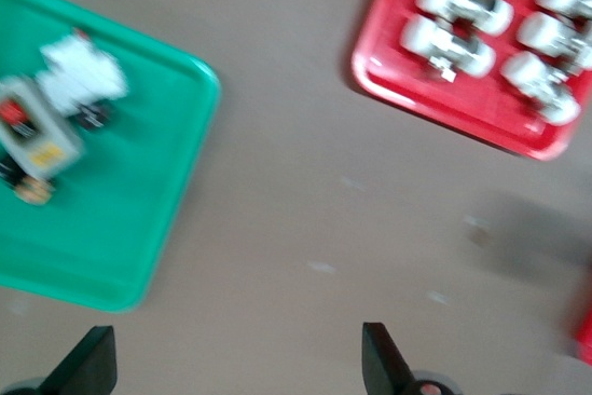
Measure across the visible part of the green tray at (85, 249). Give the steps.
True size: about 33.1 cm
Edges: (28, 290), (99, 17)
Apparent size = sqrt((99 - 28)^2 + (290 - 17)^2) = 282 px
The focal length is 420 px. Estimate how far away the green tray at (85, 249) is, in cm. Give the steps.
Depth = focal length * true size / apparent size = 420 * 33.1 / 282 = 49.3 cm
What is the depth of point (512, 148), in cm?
57.4
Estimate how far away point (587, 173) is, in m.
0.63
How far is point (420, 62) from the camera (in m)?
0.53
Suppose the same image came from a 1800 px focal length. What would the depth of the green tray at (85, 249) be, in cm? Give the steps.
Depth = focal length * true size / apparent size = 1800 * 33.1 / 282 = 211.3 cm
